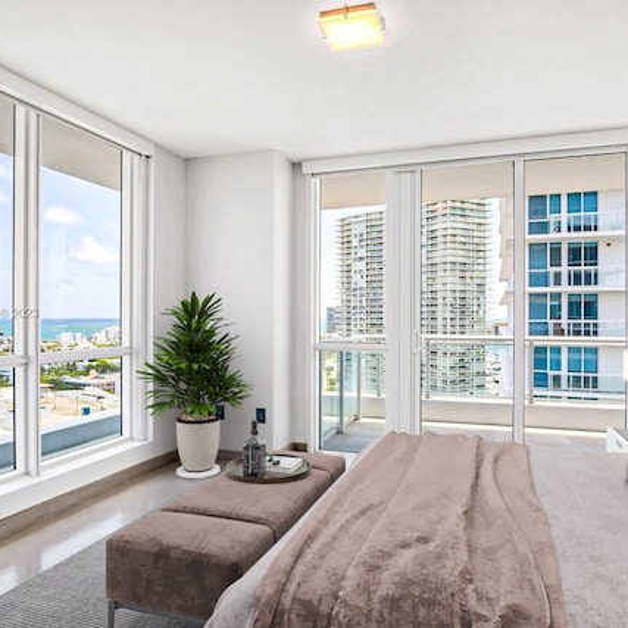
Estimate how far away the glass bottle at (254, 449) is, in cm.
273.2
